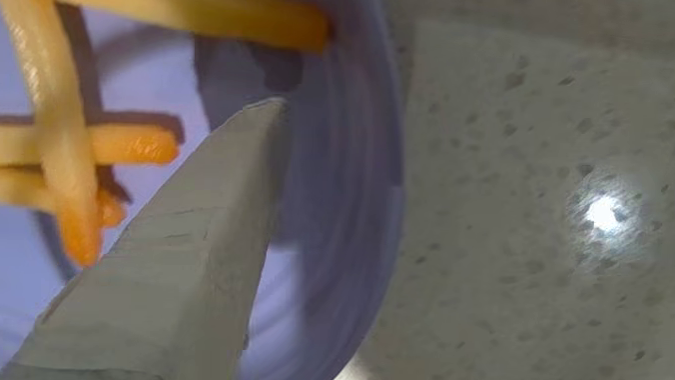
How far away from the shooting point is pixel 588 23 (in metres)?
0.118

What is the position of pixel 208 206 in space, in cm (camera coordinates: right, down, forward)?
(-1.8, 0.2, 9.9)

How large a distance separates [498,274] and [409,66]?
5.7cm

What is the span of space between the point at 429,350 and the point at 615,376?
50mm

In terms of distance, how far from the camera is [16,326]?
210 mm

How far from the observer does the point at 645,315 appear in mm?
147

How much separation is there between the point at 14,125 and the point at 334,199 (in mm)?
79

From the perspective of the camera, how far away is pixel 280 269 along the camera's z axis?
170 millimetres

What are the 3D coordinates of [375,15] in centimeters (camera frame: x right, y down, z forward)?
(0.8, -3.4, 12.4)

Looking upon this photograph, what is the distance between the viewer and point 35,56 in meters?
0.142

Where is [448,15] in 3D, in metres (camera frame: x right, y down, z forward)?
(0.022, -0.035, 0.127)

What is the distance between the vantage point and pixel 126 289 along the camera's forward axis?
85 mm

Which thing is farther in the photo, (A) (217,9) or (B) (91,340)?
(A) (217,9)

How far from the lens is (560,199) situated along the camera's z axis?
13.9 centimetres

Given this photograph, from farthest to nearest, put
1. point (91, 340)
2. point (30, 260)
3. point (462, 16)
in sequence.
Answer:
1. point (30, 260)
2. point (462, 16)
3. point (91, 340)

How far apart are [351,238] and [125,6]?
0.067 meters

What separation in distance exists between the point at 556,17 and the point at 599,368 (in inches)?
3.67

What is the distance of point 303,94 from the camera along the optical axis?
5.71 inches

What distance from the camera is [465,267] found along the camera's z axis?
0.516 feet

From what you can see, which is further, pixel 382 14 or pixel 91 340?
pixel 382 14

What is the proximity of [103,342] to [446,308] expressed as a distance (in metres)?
0.104

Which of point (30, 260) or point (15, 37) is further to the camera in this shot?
point (30, 260)

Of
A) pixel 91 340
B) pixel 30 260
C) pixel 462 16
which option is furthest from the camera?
pixel 30 260
